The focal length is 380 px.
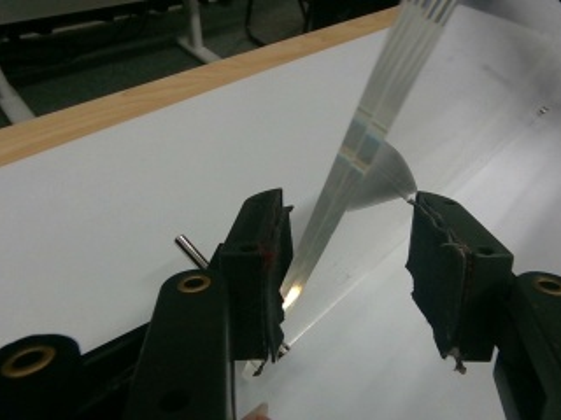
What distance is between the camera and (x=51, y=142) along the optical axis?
1.008ft

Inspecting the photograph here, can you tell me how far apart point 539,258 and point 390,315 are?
0.346ft

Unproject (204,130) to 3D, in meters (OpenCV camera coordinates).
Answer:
(-0.056, -0.060, 0.291)

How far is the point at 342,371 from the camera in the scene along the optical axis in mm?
166

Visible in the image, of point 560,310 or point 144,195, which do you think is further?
point 144,195

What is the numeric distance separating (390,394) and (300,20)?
7.332 feet

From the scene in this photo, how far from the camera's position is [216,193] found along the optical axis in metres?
0.24

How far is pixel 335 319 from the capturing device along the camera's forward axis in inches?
7.26

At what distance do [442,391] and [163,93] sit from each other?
1.081 feet

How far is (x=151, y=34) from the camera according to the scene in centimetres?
191.2

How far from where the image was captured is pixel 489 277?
0.229ft

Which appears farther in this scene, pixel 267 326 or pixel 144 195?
pixel 144 195

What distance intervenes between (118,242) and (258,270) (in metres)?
0.16

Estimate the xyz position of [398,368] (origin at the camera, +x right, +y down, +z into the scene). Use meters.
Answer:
(0.054, 0.072, 0.167)

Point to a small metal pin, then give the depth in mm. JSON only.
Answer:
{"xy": [191, 251], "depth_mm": 205}

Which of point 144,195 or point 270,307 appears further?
point 144,195

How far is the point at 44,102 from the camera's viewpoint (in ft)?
4.87

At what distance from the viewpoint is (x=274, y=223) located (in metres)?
0.09
